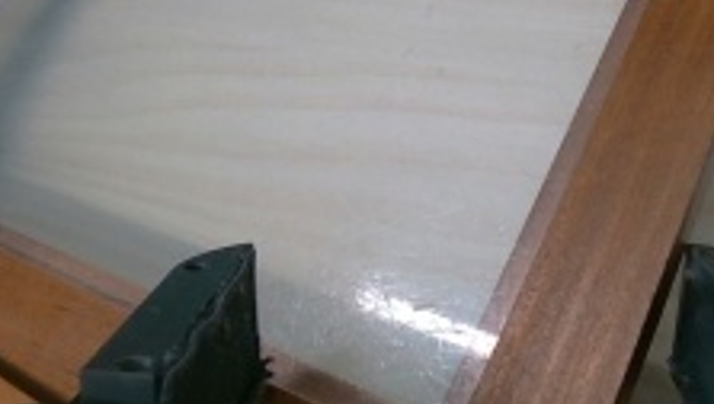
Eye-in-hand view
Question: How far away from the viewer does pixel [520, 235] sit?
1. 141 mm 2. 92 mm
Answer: 1

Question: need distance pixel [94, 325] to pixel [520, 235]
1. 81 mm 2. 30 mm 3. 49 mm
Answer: 1

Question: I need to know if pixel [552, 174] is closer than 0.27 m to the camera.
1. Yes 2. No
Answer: 1

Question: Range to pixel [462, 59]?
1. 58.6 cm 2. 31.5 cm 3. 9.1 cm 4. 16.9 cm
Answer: 4

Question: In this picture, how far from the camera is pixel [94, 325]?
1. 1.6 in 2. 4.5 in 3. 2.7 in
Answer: 2

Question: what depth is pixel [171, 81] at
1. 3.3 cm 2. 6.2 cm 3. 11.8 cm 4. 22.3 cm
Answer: 4

